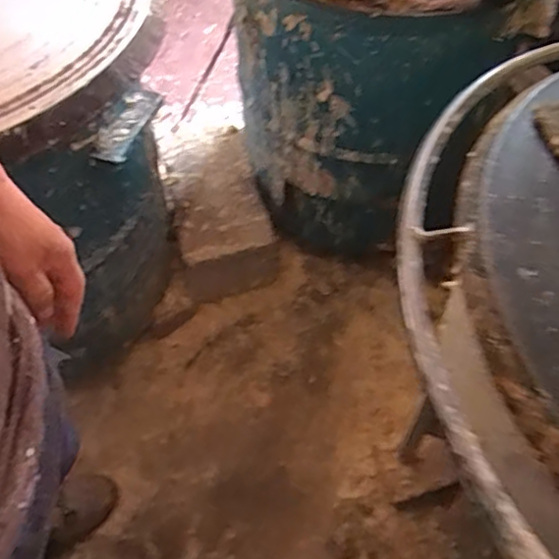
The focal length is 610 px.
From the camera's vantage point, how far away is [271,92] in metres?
1.082

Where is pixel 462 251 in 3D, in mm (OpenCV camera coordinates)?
(165, -28, 546)

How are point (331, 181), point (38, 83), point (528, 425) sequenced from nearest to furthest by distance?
point (528, 425) < point (38, 83) < point (331, 181)

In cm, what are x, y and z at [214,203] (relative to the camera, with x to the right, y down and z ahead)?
(-13.8, -16.9, 130.3)

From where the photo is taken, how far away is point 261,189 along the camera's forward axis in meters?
1.359

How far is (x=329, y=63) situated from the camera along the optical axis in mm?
923

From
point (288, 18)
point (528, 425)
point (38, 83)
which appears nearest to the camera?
point (528, 425)

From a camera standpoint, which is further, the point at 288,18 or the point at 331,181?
the point at 331,181

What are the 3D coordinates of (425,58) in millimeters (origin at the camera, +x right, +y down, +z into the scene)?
(227, -341, 877)

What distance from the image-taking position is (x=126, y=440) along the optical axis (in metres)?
1.239

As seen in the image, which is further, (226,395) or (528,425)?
(226,395)

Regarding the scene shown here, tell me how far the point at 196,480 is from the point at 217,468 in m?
0.041

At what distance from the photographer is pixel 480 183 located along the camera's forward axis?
1.883ft

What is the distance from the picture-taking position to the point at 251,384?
1.290 meters

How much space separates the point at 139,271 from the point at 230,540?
0.483 metres

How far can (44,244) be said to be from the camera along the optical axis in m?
0.448

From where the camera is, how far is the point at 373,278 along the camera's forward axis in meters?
1.392

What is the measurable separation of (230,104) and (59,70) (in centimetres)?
103.3

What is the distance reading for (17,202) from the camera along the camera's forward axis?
1.419ft

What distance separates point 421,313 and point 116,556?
84.0 cm

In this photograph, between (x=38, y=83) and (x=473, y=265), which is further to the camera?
(x=38, y=83)

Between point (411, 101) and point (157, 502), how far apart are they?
2.706 ft

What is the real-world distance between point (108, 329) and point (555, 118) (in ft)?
2.835
